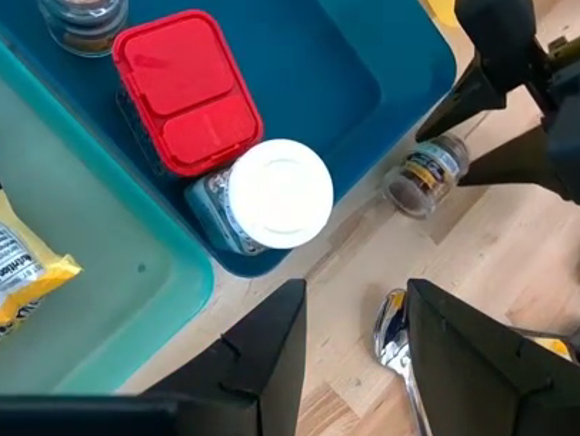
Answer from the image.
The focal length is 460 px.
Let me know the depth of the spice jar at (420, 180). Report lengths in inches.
It's about 12.1 in away.
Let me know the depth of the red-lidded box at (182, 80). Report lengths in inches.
It's about 7.6 in away.
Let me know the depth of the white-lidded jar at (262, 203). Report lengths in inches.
It's about 7.1 in away.
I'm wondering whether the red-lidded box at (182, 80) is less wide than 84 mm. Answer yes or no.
yes
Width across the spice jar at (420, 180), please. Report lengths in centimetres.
3.6 cm or so.
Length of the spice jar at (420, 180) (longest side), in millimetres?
Around 63 mm long.
